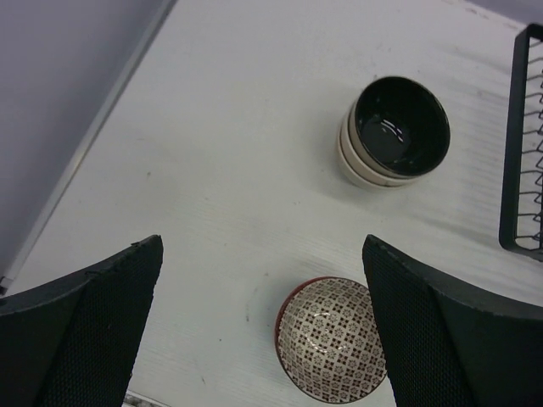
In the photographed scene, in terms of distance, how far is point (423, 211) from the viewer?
44.2 cm

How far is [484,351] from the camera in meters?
0.06

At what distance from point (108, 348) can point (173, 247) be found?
299 mm

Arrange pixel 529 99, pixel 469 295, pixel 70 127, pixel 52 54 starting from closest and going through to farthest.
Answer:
pixel 469 295
pixel 52 54
pixel 70 127
pixel 529 99

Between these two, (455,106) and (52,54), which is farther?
(455,106)

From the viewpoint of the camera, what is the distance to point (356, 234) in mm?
424

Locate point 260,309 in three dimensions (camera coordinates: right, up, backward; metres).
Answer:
(-0.020, -0.121, -0.388)

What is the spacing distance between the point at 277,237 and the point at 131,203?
0.604ft

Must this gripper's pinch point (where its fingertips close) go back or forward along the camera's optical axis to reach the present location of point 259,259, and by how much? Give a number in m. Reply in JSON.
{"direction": "forward", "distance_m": 0.254}

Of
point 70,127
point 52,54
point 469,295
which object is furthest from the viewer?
point 70,127

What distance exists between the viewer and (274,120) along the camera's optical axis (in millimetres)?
449

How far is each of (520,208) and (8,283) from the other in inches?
25.90

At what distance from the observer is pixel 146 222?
15.66 inches

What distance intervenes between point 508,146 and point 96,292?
39.4 cm

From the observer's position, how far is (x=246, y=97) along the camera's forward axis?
17.81 inches

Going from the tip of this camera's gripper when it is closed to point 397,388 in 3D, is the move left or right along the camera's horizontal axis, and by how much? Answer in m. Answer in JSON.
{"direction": "right", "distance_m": 0.048}

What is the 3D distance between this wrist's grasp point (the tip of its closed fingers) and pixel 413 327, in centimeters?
7.2

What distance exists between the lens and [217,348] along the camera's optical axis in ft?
1.22

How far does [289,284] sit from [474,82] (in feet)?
1.37

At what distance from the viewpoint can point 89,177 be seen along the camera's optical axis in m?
0.40

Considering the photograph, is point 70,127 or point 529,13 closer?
point 70,127

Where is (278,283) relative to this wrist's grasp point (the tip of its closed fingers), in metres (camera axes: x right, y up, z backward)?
(0.010, -0.069, -0.250)

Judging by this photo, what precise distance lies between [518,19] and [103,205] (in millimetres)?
697

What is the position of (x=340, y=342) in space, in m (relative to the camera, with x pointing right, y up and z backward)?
(0.070, -0.151, -0.365)

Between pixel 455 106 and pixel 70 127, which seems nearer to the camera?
pixel 70 127

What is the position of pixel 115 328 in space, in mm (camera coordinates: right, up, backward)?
(-53, -40, -108)

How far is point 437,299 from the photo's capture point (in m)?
0.08
